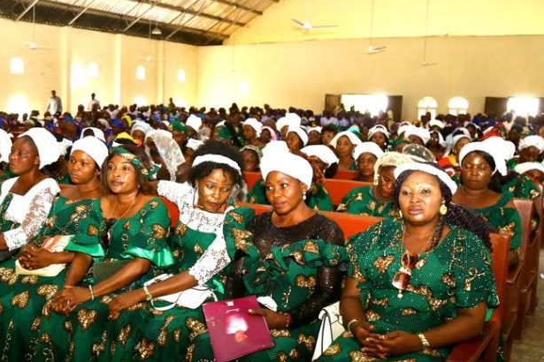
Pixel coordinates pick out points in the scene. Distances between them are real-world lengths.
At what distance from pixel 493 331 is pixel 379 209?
1478 millimetres

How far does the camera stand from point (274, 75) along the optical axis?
2543 cm

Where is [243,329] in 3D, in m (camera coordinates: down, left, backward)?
(0.60, 0.12, -2.47)

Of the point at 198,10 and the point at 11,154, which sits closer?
the point at 11,154

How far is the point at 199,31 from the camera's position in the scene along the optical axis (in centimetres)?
2649

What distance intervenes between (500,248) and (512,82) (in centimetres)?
2024

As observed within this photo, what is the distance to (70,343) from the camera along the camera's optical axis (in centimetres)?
293

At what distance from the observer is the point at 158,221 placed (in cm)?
304

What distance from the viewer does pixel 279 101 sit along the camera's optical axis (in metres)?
25.5

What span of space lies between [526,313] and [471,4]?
810 inches

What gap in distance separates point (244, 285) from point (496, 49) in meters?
20.8

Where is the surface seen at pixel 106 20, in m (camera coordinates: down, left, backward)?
(-6.00, 6.19, -22.80)

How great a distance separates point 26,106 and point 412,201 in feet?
66.4

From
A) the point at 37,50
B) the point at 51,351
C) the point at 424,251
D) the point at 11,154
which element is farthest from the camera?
the point at 37,50

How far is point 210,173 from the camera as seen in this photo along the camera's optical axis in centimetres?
310

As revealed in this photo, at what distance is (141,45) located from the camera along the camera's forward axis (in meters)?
24.7

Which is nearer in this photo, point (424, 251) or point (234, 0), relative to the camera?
point (424, 251)

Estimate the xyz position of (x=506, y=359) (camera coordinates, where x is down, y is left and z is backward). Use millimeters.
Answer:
(942, -1220, -3363)

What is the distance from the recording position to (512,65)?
70.7 ft

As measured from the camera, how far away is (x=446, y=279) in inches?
95.7

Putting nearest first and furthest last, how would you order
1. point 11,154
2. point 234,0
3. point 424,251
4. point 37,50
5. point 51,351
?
point 424,251 < point 51,351 < point 11,154 < point 37,50 < point 234,0

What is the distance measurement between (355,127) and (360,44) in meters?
13.9

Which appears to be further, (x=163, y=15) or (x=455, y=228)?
(x=163, y=15)
